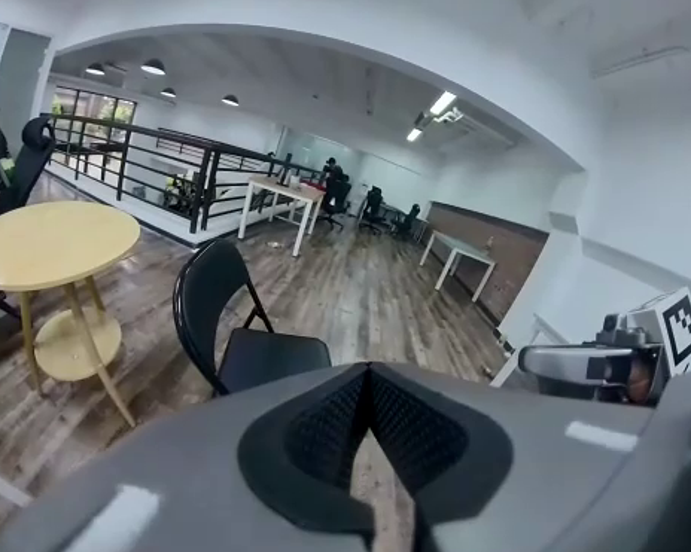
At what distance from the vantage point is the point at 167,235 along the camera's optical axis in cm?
196.0

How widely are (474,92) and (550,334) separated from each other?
1.91 meters

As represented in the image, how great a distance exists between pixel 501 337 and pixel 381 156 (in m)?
5.23

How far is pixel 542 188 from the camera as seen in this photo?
2.20m

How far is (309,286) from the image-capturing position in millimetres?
2177

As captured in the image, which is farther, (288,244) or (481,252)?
(481,252)

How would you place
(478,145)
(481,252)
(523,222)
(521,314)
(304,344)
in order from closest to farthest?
(304,344), (521,314), (523,222), (481,252), (478,145)

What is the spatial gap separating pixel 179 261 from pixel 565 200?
3.93m

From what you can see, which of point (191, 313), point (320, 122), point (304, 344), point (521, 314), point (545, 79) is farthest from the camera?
point (320, 122)

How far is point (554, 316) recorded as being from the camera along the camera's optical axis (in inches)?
66.30

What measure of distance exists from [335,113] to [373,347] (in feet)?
19.93

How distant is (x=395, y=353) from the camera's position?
65.41 inches

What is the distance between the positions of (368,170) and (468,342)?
5.16 m

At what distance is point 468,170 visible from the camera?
15.136ft

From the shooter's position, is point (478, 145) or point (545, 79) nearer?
point (545, 79)

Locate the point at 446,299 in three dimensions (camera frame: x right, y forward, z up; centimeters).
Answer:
(143.1, 302.7, -36.1)

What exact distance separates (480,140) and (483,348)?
4.46m

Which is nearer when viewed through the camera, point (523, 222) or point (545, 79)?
point (545, 79)

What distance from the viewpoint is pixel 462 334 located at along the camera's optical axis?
224.5 centimetres

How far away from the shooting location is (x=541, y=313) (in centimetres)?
185.6

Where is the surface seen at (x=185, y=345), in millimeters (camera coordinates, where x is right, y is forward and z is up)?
(-313, 390, -141)

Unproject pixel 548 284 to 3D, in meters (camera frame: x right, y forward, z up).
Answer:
(2.137, 1.847, -0.142)

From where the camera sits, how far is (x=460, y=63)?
122.3cm
